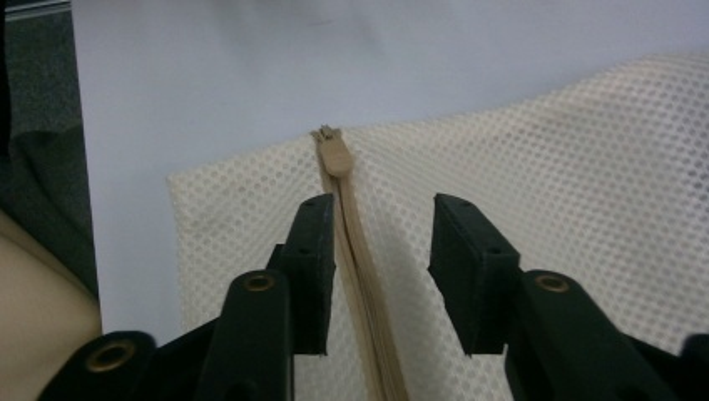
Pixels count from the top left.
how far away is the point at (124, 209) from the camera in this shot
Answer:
0.15 m
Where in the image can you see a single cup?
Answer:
single cup not visible
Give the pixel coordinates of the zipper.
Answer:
(355, 243)
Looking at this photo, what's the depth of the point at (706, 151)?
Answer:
0.14 m
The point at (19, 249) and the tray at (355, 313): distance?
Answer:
not found
